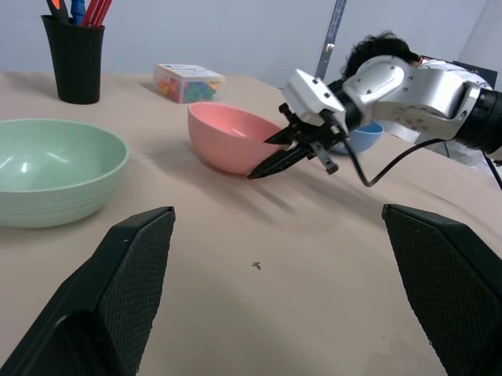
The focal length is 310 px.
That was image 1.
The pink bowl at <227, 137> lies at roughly 33.5 centimetres from the camera.
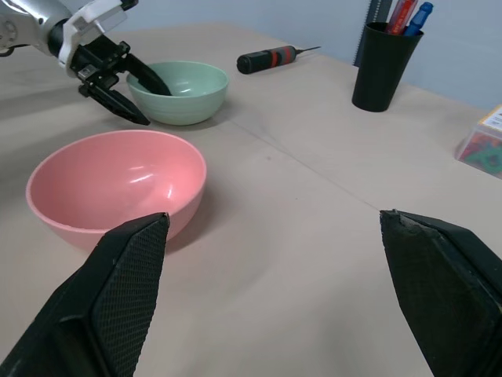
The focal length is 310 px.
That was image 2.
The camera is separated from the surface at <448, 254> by 6.8 centimetres.
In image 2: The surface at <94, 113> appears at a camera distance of 41.6 centimetres.
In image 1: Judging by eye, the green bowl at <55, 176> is 30.6 centimetres from the camera.
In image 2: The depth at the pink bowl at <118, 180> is 29.2 centimetres.
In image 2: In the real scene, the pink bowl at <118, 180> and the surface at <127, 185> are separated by 0.9 centimetres, point to point.
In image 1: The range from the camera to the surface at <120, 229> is 7.6 centimetres.
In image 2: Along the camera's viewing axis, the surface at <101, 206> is 27.4 centimetres out.
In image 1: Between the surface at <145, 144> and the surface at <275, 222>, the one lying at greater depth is the surface at <145, 144>.
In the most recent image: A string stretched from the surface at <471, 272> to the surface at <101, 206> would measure 27.5 centimetres.
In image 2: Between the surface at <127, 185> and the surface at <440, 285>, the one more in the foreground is the surface at <440, 285>.
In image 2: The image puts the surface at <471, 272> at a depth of 6.3 centimetres.
